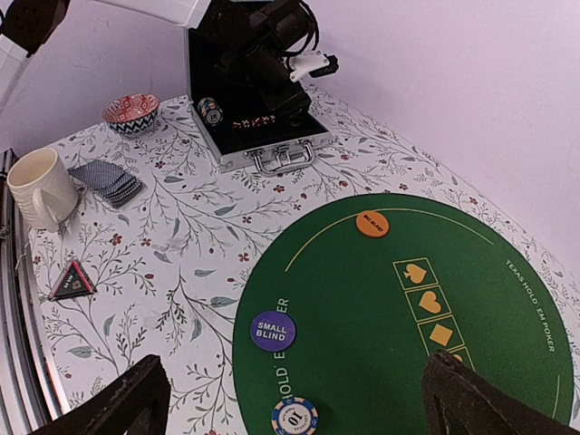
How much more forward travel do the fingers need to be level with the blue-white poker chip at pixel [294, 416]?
Along the gripper's pointing direction, the blue-white poker chip at pixel [294, 416] lies ahead of the fingertips by 6.9 cm.
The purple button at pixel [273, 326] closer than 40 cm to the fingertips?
Yes
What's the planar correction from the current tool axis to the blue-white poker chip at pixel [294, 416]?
To line the gripper up with the blue-white poker chip at pixel [294, 416] in its own frame, it should move 0.2 cm to the right and 16.4 cm down.
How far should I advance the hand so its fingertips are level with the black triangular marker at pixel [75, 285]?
The black triangular marker at pixel [75, 285] lies ahead of the gripper tips, along the gripper axis, by 18.3 cm.
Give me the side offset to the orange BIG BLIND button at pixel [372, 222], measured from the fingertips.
The TCP must translate sideways to align with the orange BIG BLIND button at pixel [372, 222], by 11.5 cm to the right.
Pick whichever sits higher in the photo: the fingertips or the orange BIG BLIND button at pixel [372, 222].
The orange BIG BLIND button at pixel [372, 222] is higher in the photo.
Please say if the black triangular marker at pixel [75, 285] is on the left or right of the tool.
The black triangular marker at pixel [75, 285] lies to the gripper's left.
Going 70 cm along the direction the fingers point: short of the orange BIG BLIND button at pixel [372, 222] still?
No
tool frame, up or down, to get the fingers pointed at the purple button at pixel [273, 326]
In the gripper's own frame, pointing straight at the purple button at pixel [273, 326] requires the gripper to move down.
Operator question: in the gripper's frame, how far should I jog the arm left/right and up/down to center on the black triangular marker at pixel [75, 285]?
To line the gripper up with the black triangular marker at pixel [75, 285] in its own frame, it should move 26.6 cm to the left and 12.1 cm down.
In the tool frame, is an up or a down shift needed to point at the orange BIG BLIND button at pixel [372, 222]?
In the gripper's own frame, pointing straight at the orange BIG BLIND button at pixel [372, 222] requires the gripper to move down.
